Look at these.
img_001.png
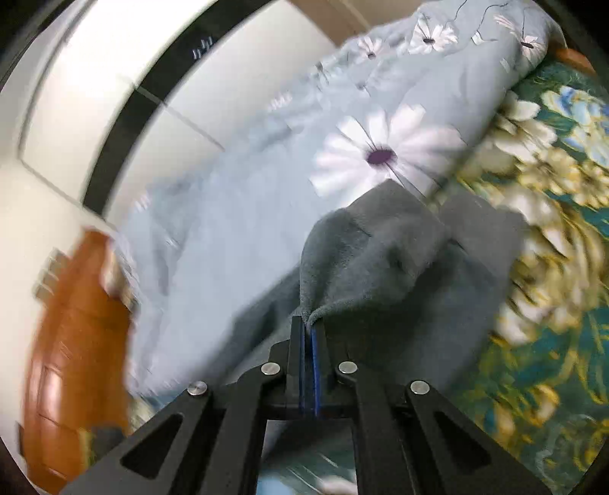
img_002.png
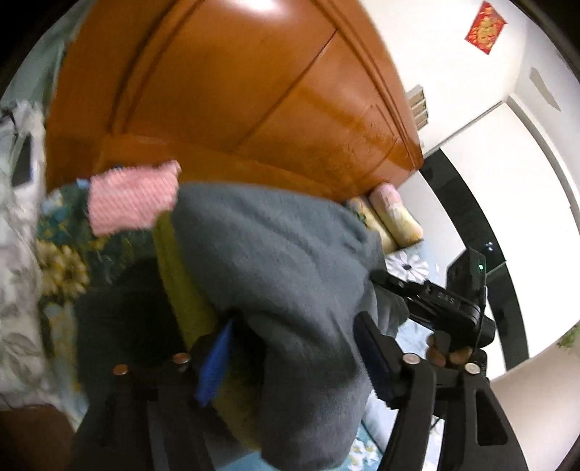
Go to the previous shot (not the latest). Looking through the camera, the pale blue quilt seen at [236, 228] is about 51.7 centimetres away.
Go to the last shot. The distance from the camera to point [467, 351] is 17.6 centimetres.
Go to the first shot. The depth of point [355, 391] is 6.4 centimetres.
